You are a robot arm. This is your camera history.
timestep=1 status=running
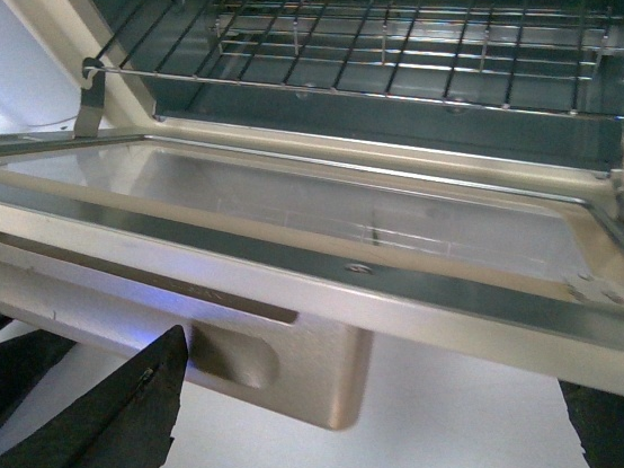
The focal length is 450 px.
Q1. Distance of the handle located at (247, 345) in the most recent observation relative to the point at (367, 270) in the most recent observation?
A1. Approximately 3 cm.

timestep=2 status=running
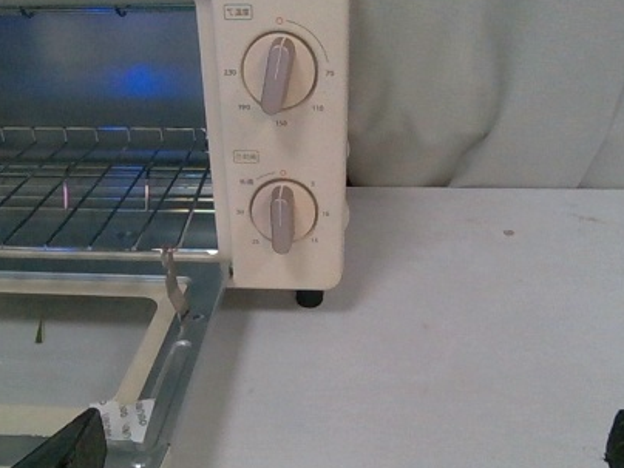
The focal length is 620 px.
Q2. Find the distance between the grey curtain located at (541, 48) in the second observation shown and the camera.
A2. Around 49 cm.

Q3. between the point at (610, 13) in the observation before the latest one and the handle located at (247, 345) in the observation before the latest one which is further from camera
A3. The point at (610, 13) in the observation before the latest one is farther.

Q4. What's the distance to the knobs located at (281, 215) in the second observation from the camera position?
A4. I'd estimate 32 cm.

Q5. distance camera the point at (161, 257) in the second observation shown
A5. Looks like 35 cm.

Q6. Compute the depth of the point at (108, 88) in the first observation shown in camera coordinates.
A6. Roughly 26 cm from the viewpoint.

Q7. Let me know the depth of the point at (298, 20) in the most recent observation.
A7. Close to 29 cm.

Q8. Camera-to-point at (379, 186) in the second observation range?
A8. It's roughly 56 cm from the lens.

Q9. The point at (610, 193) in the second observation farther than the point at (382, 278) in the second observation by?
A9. 13 cm, approximately.

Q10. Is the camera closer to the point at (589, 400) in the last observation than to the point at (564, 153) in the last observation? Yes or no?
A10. Yes.

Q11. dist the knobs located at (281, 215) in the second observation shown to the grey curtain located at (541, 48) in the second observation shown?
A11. Somewhere around 29 cm.

